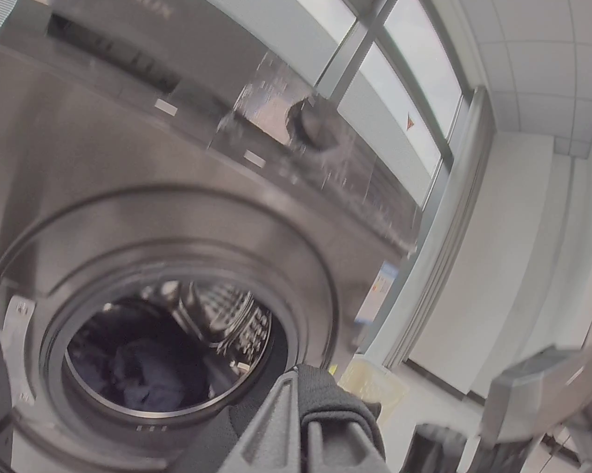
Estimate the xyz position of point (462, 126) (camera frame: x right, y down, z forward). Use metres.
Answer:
(1.555, -1.046, 1.884)

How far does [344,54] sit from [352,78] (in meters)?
0.164

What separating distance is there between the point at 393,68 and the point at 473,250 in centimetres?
179.7

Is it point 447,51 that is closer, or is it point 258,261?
point 258,261

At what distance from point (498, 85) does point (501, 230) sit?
141.5 cm

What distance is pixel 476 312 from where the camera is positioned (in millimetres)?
1847

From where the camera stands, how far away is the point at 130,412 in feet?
0.880

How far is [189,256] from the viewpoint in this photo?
20.9 cm

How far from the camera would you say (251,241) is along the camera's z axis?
24.4 centimetres

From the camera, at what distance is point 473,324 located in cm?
183.1

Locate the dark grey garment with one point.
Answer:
(345,407)

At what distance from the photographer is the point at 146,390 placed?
32.1 centimetres

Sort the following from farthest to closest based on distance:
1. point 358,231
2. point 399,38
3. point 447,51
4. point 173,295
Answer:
1. point 447,51
2. point 399,38
3. point 173,295
4. point 358,231

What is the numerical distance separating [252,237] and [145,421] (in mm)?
339

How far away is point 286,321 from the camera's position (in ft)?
0.955

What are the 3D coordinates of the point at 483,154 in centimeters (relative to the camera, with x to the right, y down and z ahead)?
(190.5, -86.1, 201.9)

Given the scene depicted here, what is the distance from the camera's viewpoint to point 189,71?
0.499 feet

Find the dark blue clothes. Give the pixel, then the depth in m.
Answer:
(140, 355), 0.373 m

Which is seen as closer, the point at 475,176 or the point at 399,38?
the point at 399,38
